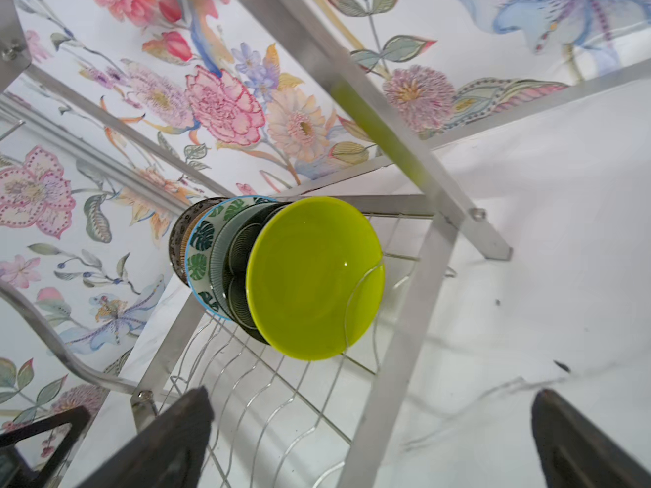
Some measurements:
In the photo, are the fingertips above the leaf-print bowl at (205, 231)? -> nope
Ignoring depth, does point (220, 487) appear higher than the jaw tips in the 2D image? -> nope
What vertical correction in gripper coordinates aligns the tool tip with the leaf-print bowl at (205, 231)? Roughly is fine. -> 6 centimetres down
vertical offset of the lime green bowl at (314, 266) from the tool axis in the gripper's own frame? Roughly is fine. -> 6 centimetres down
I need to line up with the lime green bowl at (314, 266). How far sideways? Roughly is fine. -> 5 centimetres left
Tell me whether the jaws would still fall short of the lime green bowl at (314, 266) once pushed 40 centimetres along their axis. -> nope
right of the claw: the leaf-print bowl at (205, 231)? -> nope
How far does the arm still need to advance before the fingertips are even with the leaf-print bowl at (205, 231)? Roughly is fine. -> about 22 centimetres
